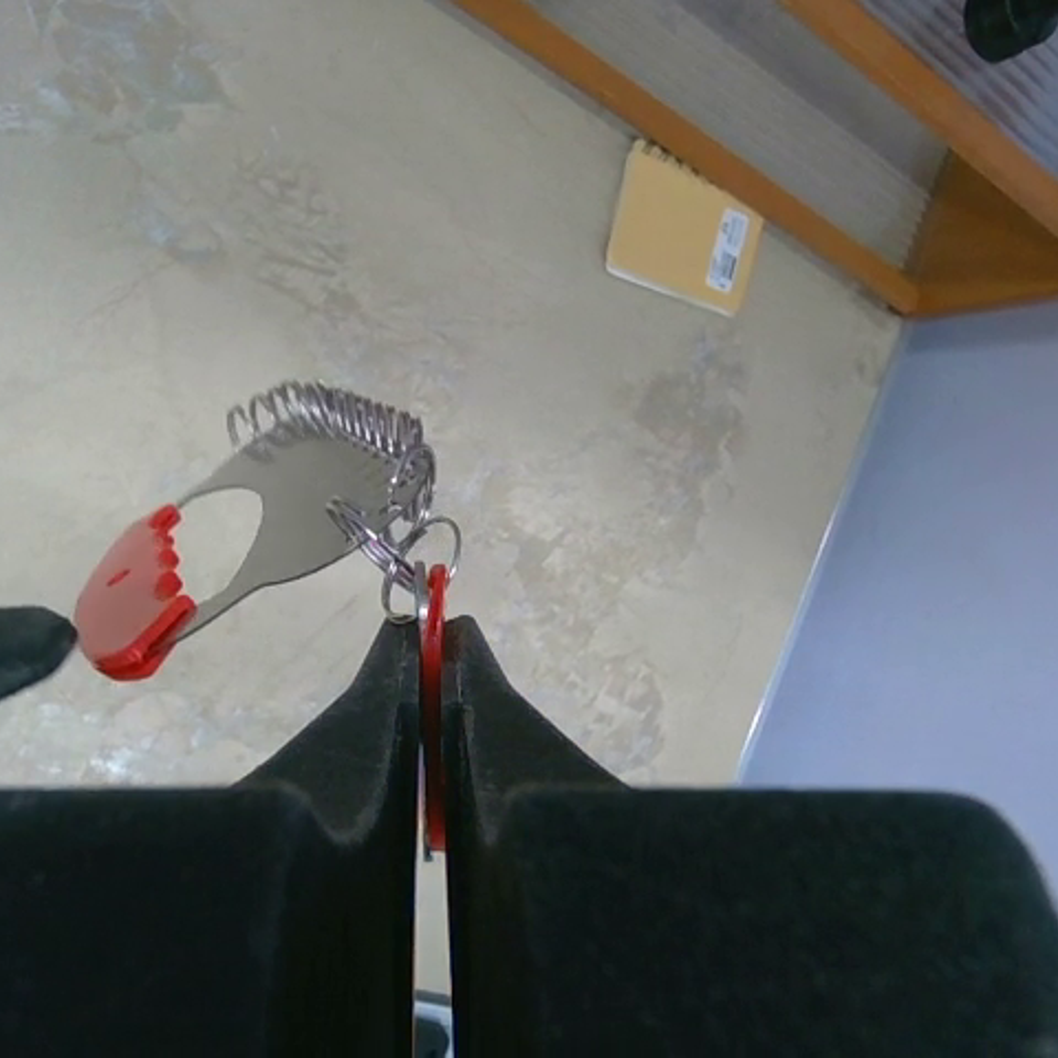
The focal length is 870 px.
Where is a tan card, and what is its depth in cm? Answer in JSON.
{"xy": [682, 225], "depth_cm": 54.5}
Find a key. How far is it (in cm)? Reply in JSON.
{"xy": [433, 688], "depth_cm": 11.0}
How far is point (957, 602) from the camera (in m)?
0.564
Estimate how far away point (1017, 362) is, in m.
0.596
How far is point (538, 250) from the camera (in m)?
0.520
